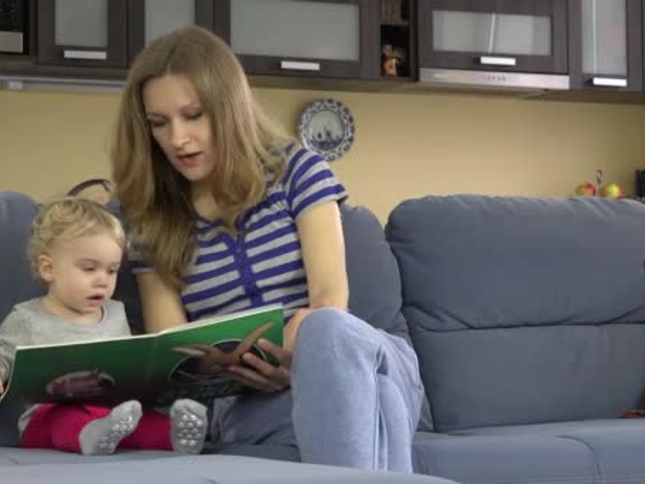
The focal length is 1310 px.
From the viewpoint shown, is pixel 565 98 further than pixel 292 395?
Yes

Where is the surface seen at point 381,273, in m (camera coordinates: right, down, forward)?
(0.12, 0.07, 2.75)

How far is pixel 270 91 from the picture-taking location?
5.28m

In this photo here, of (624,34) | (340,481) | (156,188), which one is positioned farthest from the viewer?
(624,34)

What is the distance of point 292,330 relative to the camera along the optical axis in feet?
7.34

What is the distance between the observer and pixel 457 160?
18.5 ft

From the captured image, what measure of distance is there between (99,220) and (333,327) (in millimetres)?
596

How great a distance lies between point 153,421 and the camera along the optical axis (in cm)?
214

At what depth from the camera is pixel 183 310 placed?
7.89 feet

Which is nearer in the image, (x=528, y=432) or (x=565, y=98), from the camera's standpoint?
(x=528, y=432)

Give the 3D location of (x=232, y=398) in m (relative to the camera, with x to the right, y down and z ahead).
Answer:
(-0.16, 0.27, 2.29)

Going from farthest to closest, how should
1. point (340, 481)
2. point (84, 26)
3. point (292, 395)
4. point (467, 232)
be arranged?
point (84, 26)
point (467, 232)
point (292, 395)
point (340, 481)

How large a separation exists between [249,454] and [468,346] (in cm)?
87

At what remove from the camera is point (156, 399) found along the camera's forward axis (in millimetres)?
2154

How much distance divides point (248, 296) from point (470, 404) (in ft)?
2.17

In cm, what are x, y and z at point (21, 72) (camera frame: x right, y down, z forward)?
(-110, -62, 481)

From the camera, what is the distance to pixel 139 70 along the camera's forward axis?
7.85 ft

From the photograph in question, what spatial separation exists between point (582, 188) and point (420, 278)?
306 centimetres

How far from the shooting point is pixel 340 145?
538 cm

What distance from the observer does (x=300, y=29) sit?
16.4ft

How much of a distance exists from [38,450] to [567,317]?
4.32ft

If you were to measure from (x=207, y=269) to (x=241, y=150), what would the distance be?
0.73ft

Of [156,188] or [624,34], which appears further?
[624,34]
